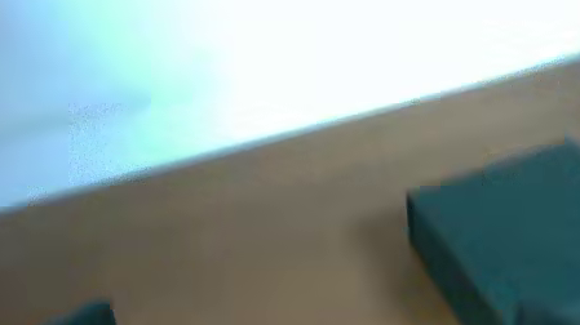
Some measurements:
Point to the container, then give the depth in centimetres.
<562, 228>, 37 centimeters

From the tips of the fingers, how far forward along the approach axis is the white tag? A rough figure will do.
No white tag in view, so I can't say.

